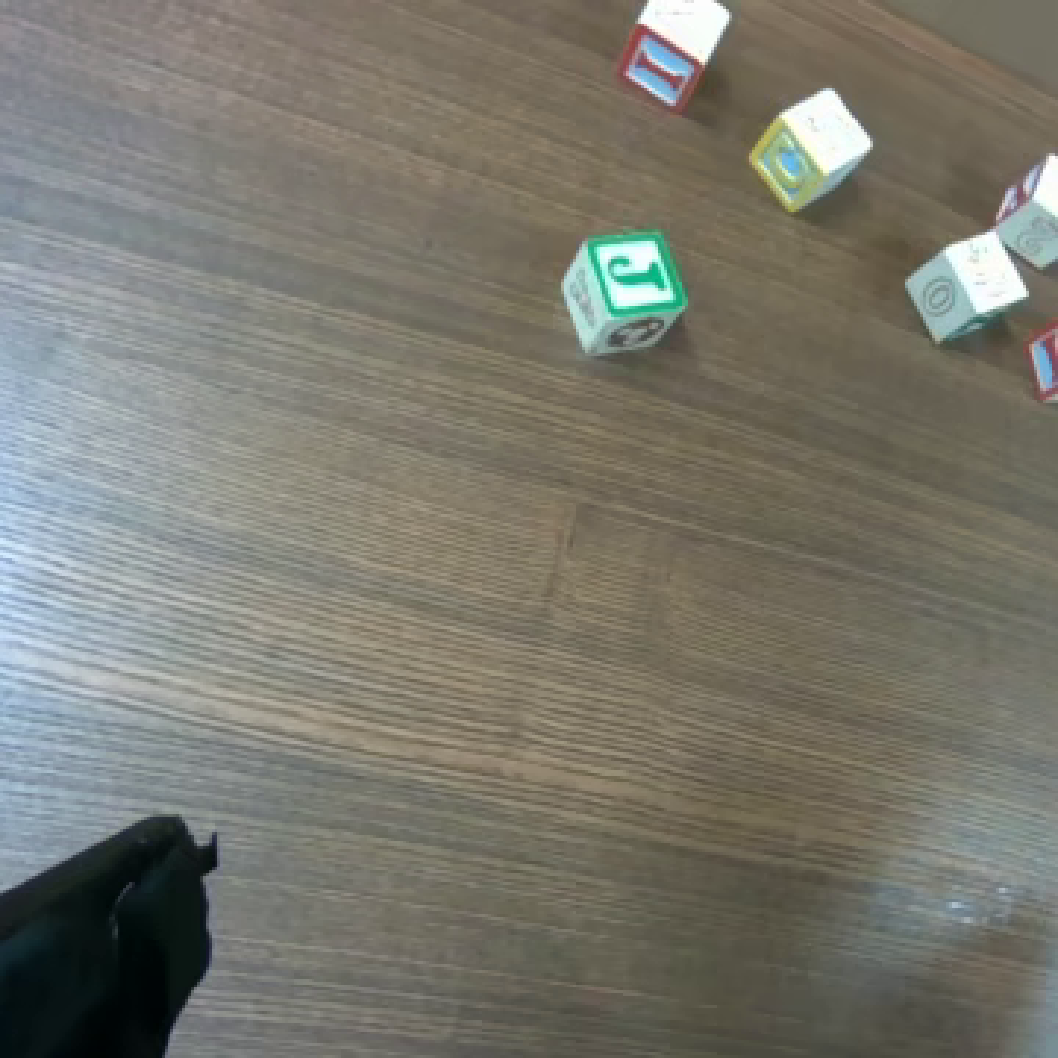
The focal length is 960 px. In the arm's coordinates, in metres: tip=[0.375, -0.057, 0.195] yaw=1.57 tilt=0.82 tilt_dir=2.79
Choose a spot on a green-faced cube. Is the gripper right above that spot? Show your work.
Green-faced cube: pixel (627, 304)
Where the gripper would land: (425, 836)
Error right in the picture ≈ 0.048 m
Error up in the picture ≈ 0.170 m
Picture right, in the arm's axes = (cos(yaw), sin(yaw)) = (cos(1.57), sin(1.57)) = (0.001, 1.000)
Picture up, in the arm's axes = (-sin(yaw), cos(yaw)) = (-1.000, 0.001)
Move = error right * picture right + error up * picture up = 0.048 * (0.001, 1.000) + 0.170 * (-1.000, 0.001) = (-0.170, 0.048) m
Goal = tip + move = (0.375, -0.057) + (-0.170, 0.048) = (0.205, -0.009) m
Length of the move = sqrt((-0.170)^2 + 0.048^2) = 0.177 m
Lined up (within 0.02 m)? 0.177 >= 0.02, so no
